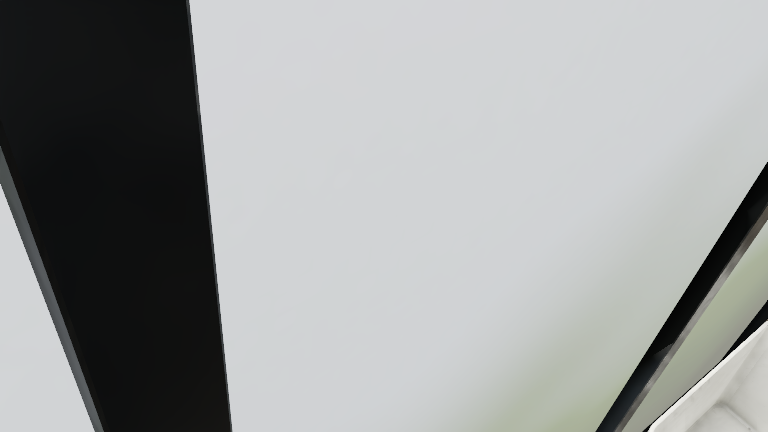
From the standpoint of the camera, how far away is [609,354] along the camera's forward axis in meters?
1.08

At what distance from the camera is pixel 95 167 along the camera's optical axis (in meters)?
0.22

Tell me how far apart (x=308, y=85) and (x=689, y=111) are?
44.6cm

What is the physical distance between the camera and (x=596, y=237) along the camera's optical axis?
2.264 ft

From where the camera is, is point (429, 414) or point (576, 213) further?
point (429, 414)

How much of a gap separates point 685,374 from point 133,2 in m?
1.95

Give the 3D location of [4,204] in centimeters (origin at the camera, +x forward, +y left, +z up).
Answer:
(24.7, 12.8, 0.4)

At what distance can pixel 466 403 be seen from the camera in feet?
2.48

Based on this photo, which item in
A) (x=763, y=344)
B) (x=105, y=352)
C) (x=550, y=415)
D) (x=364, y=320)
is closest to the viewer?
(x=105, y=352)

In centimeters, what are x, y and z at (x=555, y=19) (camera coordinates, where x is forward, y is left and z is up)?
(40.1, -9.4, 10.7)

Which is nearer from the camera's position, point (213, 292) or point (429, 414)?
point (213, 292)

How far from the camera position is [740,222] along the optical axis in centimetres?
102.6

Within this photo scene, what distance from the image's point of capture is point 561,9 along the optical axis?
398mm

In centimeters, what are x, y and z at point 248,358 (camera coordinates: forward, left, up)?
(41.5, 7.7, -8.1)

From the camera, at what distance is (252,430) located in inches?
18.72

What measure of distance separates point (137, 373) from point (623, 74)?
369mm

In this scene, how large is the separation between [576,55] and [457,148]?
0.10 m

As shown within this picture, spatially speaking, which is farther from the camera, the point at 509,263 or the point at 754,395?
the point at 754,395

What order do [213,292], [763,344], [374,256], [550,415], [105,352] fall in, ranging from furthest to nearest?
1. [763,344]
2. [550,415]
3. [374,256]
4. [213,292]
5. [105,352]

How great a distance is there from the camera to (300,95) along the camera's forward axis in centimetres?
30.8

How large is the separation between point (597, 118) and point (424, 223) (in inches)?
6.39

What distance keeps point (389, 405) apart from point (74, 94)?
46.0 centimetres

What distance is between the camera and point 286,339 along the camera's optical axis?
1.409 ft
